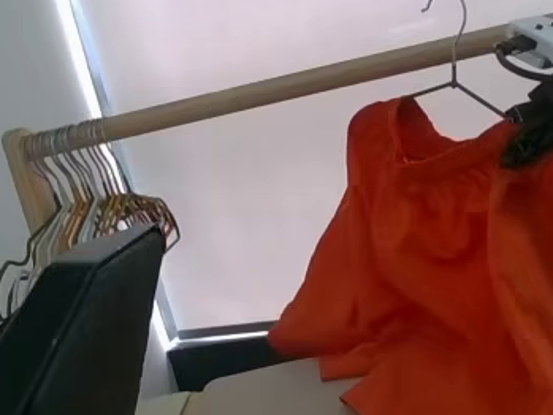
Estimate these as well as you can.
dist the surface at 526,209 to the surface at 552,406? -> ~167 mm
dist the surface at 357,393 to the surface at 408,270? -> ~131 mm
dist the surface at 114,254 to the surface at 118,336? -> ~11 mm
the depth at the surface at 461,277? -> ~589 mm
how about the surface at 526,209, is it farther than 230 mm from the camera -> yes
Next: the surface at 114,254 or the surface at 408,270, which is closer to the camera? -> the surface at 114,254
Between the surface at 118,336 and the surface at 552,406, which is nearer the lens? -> the surface at 118,336
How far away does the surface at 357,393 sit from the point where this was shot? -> ~589 mm
